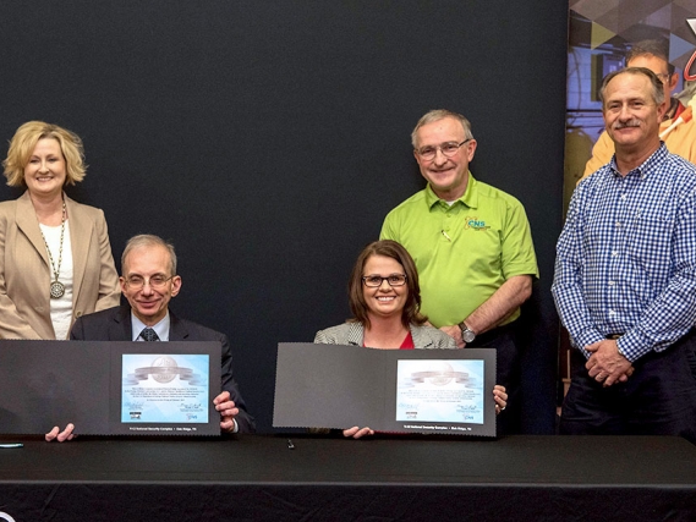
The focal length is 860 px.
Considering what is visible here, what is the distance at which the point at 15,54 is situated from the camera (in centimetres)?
374

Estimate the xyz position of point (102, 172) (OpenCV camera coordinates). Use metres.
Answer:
(-1.08, -0.39, 3.78)

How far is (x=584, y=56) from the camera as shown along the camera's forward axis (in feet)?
11.7

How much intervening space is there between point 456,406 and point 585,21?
81.1 inches

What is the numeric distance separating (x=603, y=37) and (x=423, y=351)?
196cm

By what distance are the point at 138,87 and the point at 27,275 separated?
0.98m

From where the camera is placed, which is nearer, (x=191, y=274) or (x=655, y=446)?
(x=655, y=446)

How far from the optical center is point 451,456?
204 centimetres

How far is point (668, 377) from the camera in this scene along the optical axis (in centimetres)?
277

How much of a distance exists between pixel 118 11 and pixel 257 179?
3.10 feet

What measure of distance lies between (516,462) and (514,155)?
202cm

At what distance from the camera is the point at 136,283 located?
8.56ft

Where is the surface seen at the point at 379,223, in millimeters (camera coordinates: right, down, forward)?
(141, -168, 3821)

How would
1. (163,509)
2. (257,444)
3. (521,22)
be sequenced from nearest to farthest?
(163,509)
(257,444)
(521,22)

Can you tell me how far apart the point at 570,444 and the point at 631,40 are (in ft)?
6.43

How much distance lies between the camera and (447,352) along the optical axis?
2.19 meters

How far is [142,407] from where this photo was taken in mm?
2152

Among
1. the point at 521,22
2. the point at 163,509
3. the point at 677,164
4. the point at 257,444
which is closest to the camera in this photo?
the point at 163,509

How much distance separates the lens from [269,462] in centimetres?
198

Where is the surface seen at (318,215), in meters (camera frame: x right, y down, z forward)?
(-0.13, -0.20, 3.82)

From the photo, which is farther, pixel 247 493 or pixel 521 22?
pixel 521 22

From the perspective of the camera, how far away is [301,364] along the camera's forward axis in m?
2.24
